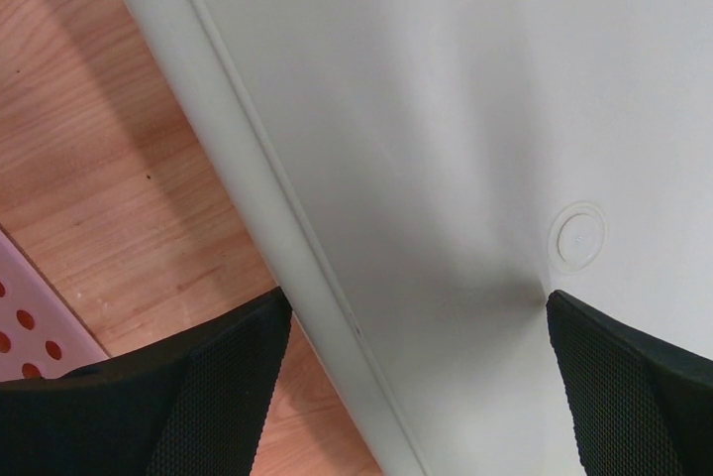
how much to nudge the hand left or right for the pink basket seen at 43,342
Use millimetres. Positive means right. -138
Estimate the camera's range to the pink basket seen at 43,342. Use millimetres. 156
